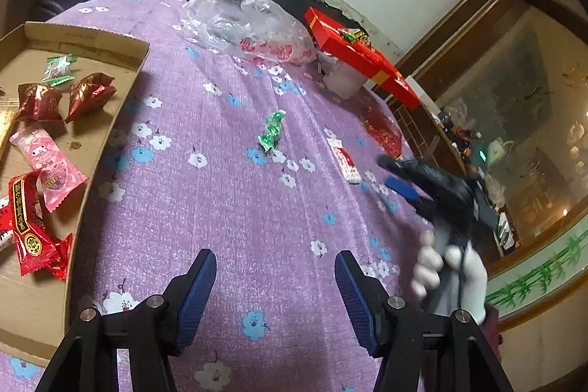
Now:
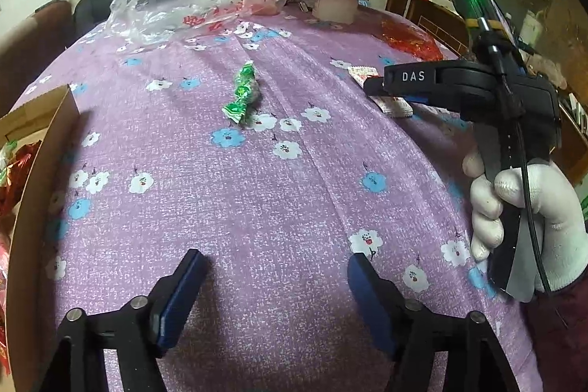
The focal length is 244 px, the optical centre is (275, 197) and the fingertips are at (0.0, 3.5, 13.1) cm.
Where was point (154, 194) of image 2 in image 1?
[207, 172]
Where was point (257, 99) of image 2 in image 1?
[278, 139]
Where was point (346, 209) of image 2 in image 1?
[312, 226]
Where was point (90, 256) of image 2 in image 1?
[151, 195]
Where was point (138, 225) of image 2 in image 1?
[194, 188]
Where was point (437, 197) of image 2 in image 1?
[362, 239]
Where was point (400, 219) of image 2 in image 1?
[337, 243]
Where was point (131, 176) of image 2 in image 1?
[190, 151]
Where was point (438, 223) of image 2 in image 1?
[358, 254]
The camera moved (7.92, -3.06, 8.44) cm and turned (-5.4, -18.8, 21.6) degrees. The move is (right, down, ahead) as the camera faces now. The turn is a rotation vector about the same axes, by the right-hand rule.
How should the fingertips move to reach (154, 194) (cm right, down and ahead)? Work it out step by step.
Match in image 1: (207, 172)
Lens distortion: small
With the camera's turn undone = (207, 172) rotated by (5.4, 18.8, -21.6) degrees = (278, 162)
Shift in x = 278 − 154 = 124 px
Pixels from centre = 278 − 275 = 3 px
Depth = (focal length × move right − pixels from centre × move ahead) ÷ shift = (244 × 7.92 − 3 × 8.44) ÷ 124 = (1932.48 − 25.32) ÷ 124 = 1907.16 ÷ 124 = 15.4 cm
Right of the camera ≈ -8.5 cm
Down from the camera ≈ -0.2 cm
From the fingertips = (right, down, depth) − fingertips = (-8.5, -0.2, 15.4) − (0.0, 3.5, 13.1) = (-8.5, -3.7, 2.3) cm
Between the fingers? no
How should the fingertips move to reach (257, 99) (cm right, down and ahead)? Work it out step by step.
Match in image 1: (278, 139)
Lens distortion: small
With the camera's turn undone = (278, 139) rotated by (5.4, 18.8, -21.6) degrees = (332, 99)
Shift in x = 332 − 257 = 75 px
Pixels from centre = 332 − 275 = 57 px
Depth = (focal length × move right − pixels from centre × move ahead) ÷ shift = (244 × 7.92 − 57 × 8.44) ÷ 75 = (1932.48 − 481.08) ÷ 75 = 1451.4 ÷ 75 = 19.4 cm
Right of the camera ≈ -1.5 cm
Down from the camera ≈ -8.2 cm
From the fingertips = (right, down, depth) − fingertips = (-1.5, -8.2, 19.4) − (0.0, 3.5, 13.1) = (-1.5, -11.7, 6.3) cm
Between the fingers? no
